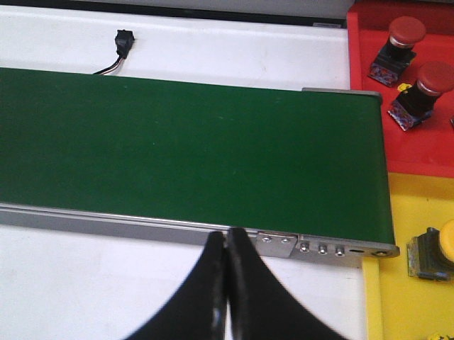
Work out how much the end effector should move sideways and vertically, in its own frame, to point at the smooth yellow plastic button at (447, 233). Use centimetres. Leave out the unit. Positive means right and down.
17.0, 7.8
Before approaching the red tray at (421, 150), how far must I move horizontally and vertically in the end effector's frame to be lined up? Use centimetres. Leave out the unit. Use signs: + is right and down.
21.5, 5.6
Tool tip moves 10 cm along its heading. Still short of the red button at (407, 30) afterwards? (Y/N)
Y
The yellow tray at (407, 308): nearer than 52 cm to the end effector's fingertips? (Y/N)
Y
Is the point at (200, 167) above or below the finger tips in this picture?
above
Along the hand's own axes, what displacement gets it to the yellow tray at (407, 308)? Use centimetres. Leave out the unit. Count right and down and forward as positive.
16.2, 16.6, 15.6
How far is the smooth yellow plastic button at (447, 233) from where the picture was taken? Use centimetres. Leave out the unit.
27.6
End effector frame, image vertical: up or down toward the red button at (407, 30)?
up
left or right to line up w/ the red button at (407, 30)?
right
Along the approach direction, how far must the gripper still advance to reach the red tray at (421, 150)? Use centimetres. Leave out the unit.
27.8
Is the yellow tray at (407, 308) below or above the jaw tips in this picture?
below
